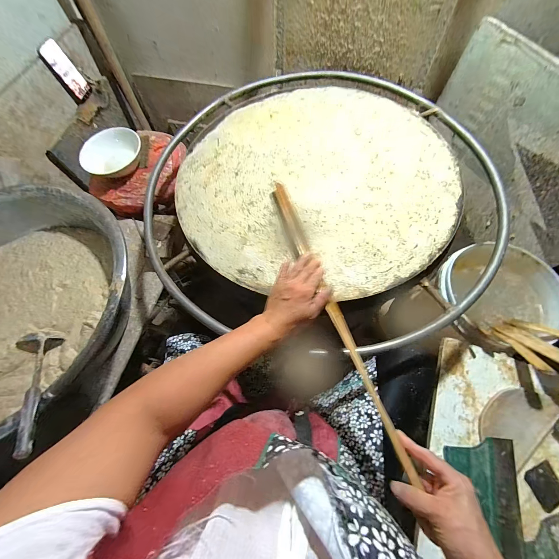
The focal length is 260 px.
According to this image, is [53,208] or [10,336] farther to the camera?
[53,208]

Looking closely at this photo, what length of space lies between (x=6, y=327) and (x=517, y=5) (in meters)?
1.49

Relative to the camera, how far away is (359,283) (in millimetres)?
480

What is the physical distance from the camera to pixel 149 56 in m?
0.97

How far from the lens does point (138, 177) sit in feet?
2.66

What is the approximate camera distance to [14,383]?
23.12 inches

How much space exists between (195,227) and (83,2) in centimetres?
93.8

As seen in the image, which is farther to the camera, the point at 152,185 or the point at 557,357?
the point at 152,185

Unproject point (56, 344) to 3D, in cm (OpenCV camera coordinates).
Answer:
(-54.1, 15.9, 63.1)

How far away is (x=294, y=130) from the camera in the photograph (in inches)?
26.06

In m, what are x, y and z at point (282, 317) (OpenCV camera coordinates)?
(0.005, 0.059, 0.403)

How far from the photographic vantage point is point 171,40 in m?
0.91

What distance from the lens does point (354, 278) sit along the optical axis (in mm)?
484

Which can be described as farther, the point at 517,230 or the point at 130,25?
the point at 130,25

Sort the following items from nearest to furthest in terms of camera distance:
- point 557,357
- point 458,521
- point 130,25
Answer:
point 458,521 → point 557,357 → point 130,25

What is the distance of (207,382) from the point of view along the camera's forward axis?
319 millimetres

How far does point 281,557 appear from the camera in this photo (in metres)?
0.17

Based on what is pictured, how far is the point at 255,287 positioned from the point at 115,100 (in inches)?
43.80

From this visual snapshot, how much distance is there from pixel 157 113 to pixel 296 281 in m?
1.19

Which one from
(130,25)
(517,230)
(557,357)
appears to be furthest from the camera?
(130,25)

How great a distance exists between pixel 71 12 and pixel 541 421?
1729 mm

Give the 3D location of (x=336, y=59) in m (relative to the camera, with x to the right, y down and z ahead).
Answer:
(0.184, -0.708, 0.835)

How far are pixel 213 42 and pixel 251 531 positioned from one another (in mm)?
1232
